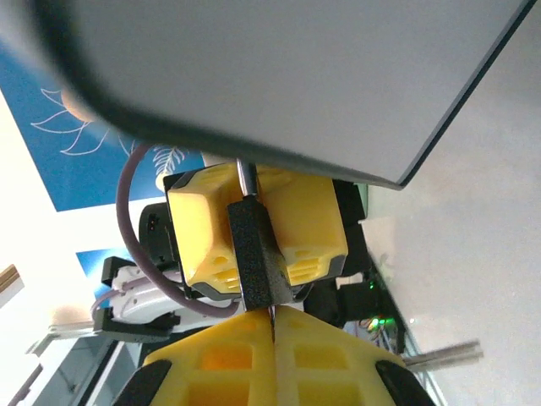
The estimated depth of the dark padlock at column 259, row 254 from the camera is 86 mm.
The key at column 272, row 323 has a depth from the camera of 79 mm.
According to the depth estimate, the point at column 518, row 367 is 209 mm from the camera.
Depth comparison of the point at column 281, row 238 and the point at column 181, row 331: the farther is the point at column 181, row 331.
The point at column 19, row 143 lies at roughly 777 mm from the camera.
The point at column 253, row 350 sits 69 mm from the camera.
